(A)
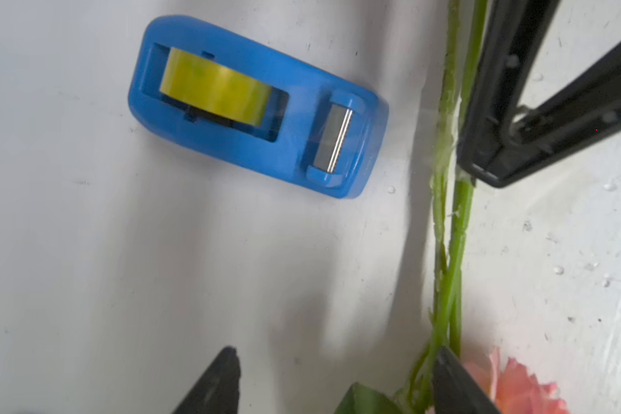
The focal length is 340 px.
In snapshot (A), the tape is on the left.
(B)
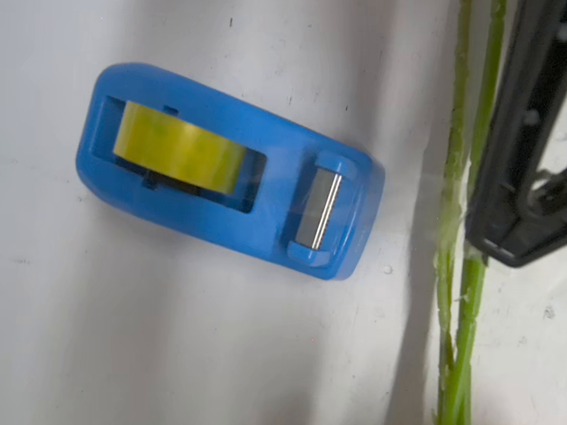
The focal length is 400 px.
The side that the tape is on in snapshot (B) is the left.
